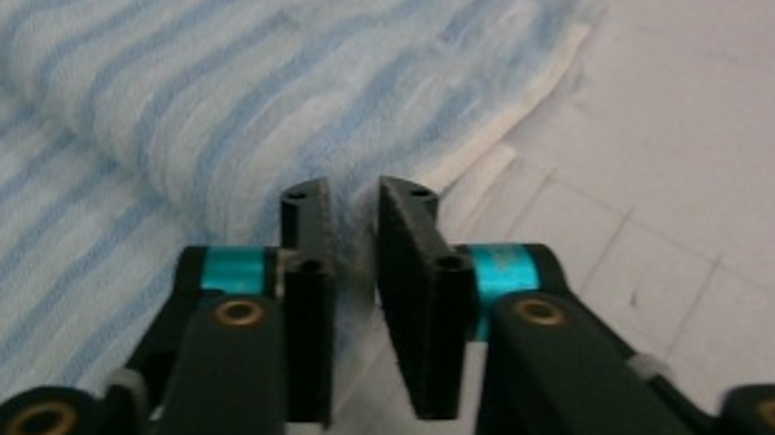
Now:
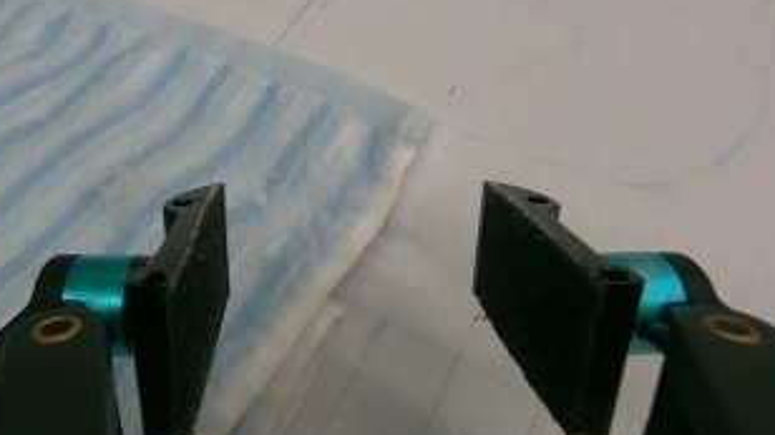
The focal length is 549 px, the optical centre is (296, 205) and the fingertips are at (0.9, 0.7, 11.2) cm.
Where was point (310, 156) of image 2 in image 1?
[483, 21]
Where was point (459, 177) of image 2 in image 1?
[629, 62]
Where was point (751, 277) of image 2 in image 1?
out of view
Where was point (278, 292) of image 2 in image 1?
[462, 117]
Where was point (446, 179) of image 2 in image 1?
[616, 63]
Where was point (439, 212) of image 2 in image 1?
[609, 90]
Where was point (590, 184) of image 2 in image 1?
[771, 82]
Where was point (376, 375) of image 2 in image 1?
[542, 223]
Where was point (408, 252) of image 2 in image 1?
[580, 117]
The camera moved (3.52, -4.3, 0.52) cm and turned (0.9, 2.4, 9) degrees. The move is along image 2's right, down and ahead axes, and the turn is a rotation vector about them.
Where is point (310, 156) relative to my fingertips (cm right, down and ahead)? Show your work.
In image 1: (483, 21)
Lens distortion: small
With the camera's turn undone = (483, 21) rotated by (-0.9, -2.4, -9) degrees = (427, 8)
Shift in y = 8 - 156 = -148 px
Pixels from centre = 8 - 205 = -197 px
Depth = (focal length * move down - pixels from centre * move ahead) / shift = (549 * (-4.3) - (-197) * 0.52) / (-148) = (-2360.7 - (-102.44)) / (-148) = -2258.26 / (-148) = 15.3 cm
Right of the camera = (x - centre x) * depth / focal length = (310 - 296) * 15.3 / 549 = 0.4 cm
Down from the camera = (y - centre y) * depth / focal length = (156 - 205) * 15.3 / 549 = -1.4 cm
Offset = (right, down, depth) - fingertips = (0.4, -1.4, 15.3) - (0.9, 0.7, 11.2) = (-0.5, -2.1, 4.1) cm
Between the fingers? no
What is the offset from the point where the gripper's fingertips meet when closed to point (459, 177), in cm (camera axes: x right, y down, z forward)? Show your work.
In image 1: (629, 62)
Lens distortion: small
With the camera's turn undone = (629, 62) rotated by (-0.9, -2.4, -9) degrees = (572, 27)
Shift in y = 27 - 177 = -150 px
Pixels from centre = 27 - 205 = -178 px
Depth = (focal length * move down - pixels from centre * move ahead) / shift = (549 * (-4.3) - (-178) * 0.52) / (-150) = (-2360.7 - (-92.56)) / (-150) = -2268.14 / (-150) = 15.1 cm
Right of the camera = (x - centre x) * depth / focal length = (459 - 296) * 15.1 / 549 = 4.5 cm
Down from the camera = (y - centre y) * depth / focal length = (177 - 205) * 15.1 / 549 = -0.8 cm
Offset = (right, down, depth) - fingertips = (4.5, -0.8, 15.1) - (0.9, 0.7, 11.2) = (3.6, -1.5, 3.9) cm
Between the fingers? no
